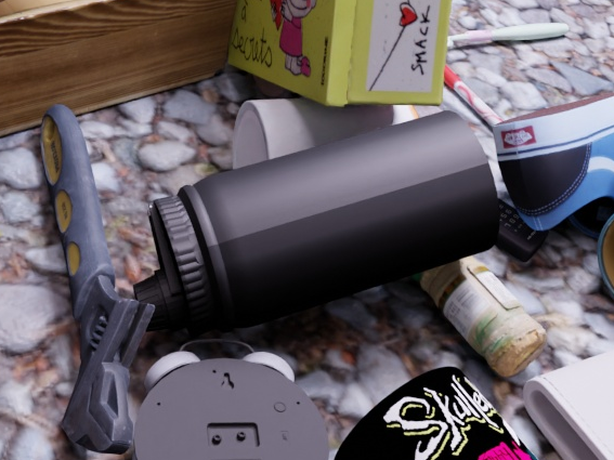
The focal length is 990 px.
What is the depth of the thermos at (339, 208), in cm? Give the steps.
Edge pixels: (133, 289), (496, 189)
True size across the view ≈ 21.0 cm
Size in pixels = √((496 - 133)² + (289 - 189)²) = 377 px
Distance from the camera = focal length · true size / size in pixels = 990 · 21.0 / 377 = 55.1 cm
